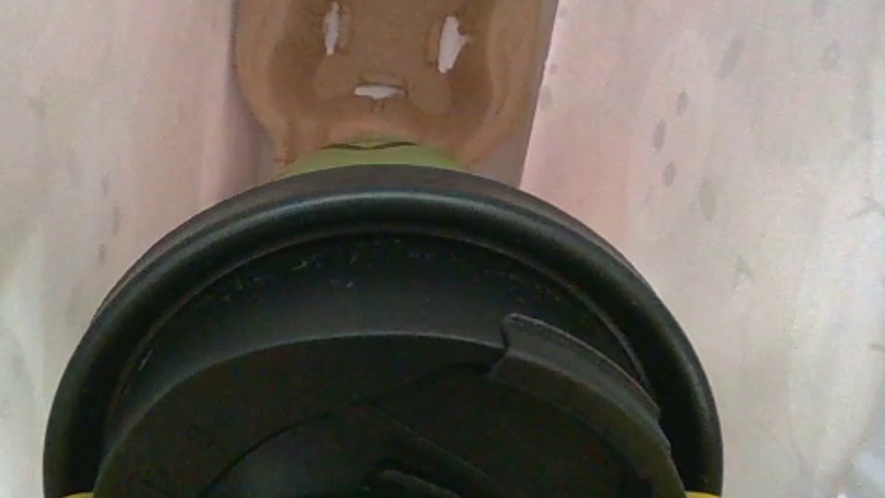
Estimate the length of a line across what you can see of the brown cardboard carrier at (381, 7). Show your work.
True size: about 11.1 cm
Endpoints: (235, 7), (541, 7)
Size in pixels = 541 - 235 = 306 px
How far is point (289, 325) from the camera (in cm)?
7.1
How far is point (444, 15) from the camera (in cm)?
30.1
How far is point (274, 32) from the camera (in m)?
0.26
